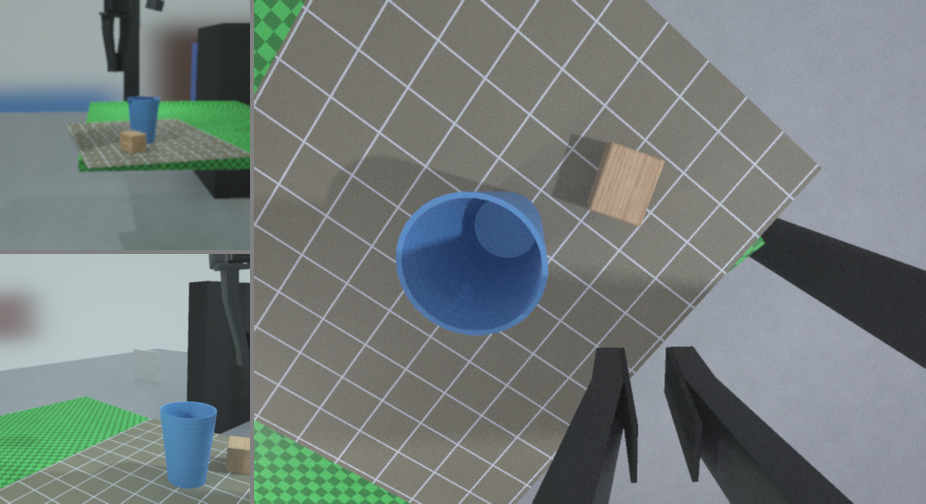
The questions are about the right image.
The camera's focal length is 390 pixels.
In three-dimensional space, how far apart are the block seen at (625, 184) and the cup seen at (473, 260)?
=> Around 12.5cm
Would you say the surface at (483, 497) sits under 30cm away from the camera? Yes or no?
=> No
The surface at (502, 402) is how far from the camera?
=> Around 35.7cm
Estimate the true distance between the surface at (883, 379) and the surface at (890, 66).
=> Around 83.8cm
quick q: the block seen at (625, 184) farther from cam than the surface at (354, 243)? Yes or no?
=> No
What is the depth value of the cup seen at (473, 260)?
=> Around 28.8cm
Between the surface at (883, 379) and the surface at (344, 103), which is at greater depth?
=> The surface at (883, 379)
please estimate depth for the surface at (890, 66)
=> Around 88.6cm
